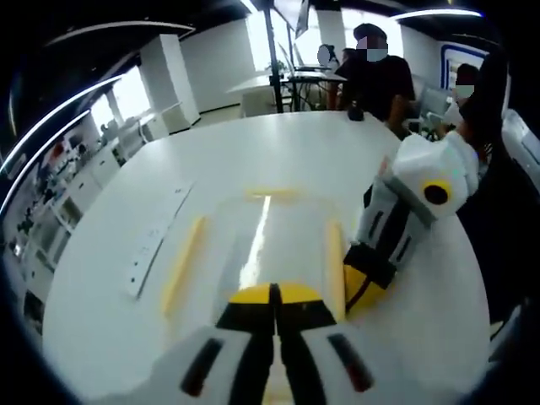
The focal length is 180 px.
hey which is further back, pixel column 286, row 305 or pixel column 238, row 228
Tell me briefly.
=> Pixel column 238, row 228, I'd say.
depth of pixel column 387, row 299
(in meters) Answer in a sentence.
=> I'd say 0.159 meters.
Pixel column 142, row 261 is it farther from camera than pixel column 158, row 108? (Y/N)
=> N
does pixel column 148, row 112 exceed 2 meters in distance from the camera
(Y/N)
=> Y
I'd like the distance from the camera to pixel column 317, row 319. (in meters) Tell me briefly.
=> Around 0.065 meters.
